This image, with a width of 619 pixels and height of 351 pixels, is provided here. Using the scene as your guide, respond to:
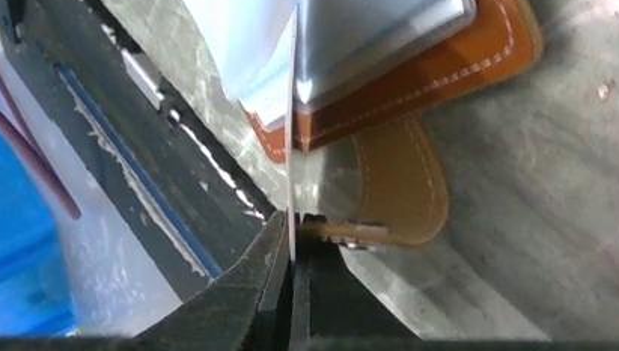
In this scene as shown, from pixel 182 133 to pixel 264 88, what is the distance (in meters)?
0.09

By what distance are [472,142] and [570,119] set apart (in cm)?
2.4

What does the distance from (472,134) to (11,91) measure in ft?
1.31

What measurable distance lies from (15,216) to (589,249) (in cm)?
49.2

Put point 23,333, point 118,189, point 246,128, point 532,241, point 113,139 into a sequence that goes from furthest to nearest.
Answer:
point 23,333
point 118,189
point 113,139
point 246,128
point 532,241

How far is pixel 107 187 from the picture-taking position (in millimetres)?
342

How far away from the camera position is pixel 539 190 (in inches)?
4.73

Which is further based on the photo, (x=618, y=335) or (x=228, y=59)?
(x=228, y=59)

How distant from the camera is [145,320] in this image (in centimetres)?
41.3

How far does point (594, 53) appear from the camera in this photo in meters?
0.10

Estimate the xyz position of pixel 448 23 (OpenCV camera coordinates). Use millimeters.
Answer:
(23, -25, 105)

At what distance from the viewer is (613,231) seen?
11.1 centimetres

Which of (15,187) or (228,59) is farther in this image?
(15,187)

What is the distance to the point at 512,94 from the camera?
0.378 feet

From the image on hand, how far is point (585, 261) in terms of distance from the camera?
0.12 m

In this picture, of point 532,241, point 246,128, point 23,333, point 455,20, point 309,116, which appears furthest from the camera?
point 23,333

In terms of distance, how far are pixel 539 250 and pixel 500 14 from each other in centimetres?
5.0

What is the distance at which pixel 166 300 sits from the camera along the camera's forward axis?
352 millimetres

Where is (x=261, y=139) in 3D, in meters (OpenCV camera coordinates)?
(-0.013, -0.010, 0.182)

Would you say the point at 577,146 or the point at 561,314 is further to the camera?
the point at 561,314

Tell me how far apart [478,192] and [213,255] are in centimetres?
15.6

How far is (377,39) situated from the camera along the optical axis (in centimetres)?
11.9

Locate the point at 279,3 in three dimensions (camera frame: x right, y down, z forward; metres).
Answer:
(-0.006, -0.037, 0.138)
